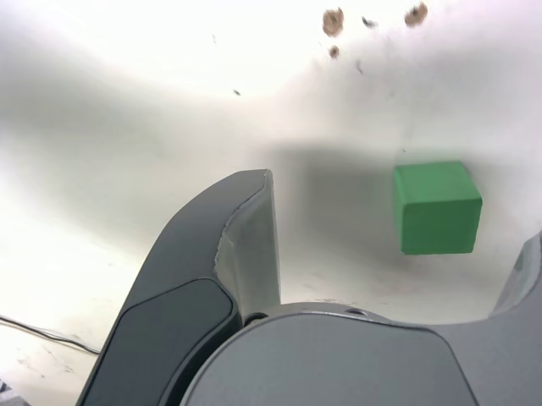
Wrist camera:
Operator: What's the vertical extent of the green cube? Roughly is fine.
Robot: 4 centimetres
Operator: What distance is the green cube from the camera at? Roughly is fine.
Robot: 17 centimetres
